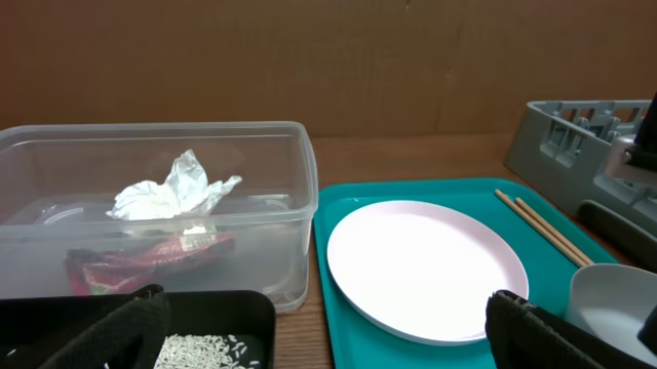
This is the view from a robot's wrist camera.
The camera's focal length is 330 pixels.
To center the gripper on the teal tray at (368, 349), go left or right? right
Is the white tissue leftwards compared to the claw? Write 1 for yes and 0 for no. 1
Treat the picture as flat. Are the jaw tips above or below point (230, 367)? above
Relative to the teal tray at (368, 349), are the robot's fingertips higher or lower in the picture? higher
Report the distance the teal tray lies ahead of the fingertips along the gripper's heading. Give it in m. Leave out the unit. 0.109
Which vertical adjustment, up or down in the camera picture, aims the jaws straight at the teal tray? down
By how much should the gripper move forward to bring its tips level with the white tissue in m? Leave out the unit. 0.227
